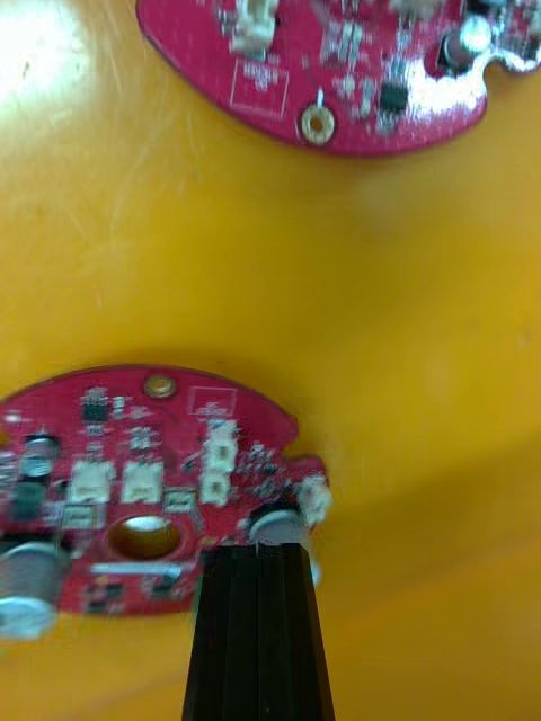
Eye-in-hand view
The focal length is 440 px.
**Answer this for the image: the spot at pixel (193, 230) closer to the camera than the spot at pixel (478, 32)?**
No.

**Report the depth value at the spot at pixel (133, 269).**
3.8 inches.

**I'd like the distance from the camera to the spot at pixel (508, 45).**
3.2 inches.

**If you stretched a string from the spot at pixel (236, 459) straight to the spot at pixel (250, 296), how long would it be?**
1.5 inches.

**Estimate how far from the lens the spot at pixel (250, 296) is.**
4.1 inches.

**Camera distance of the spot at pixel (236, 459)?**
4.2 inches.

